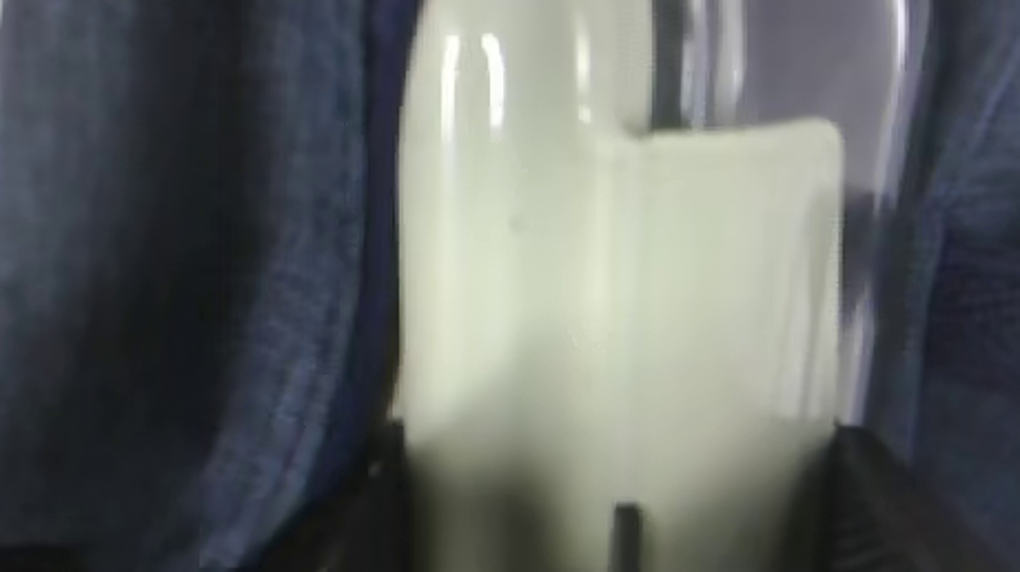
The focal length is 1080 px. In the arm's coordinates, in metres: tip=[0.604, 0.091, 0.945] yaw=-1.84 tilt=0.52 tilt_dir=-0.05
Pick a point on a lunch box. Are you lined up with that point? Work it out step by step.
Lunch box: at (619, 364)
Going straight down, the gripper lands at: (611, 507)
Offset right in the image ≈ 0.004 m
Offset up in the image ≈ 0.016 m
Image right, in the arm's axes = (cos(yaw), sin(yaw)) = (cos(-1.84), sin(-1.84)) = (-0.266, -0.964)
Image up, in the arm's axes = (-sin(yaw), cos(yaw)) = (0.964, -0.266)
Move = offset right * image right + offset up * image up = 0.004 * (-0.266, -0.964) + 0.016 * (0.964, -0.266) = (0.014, -0.008) m
New position = tip + move = (0.604, 0.091) + (0.014, -0.008) = (0.618, 0.083) m
Length of the move = sqrt(0.014^2 + (-0.008)^2) = 0.016 m
Lined up (within 0.02 m)? 0.016 < 0.02, so yes
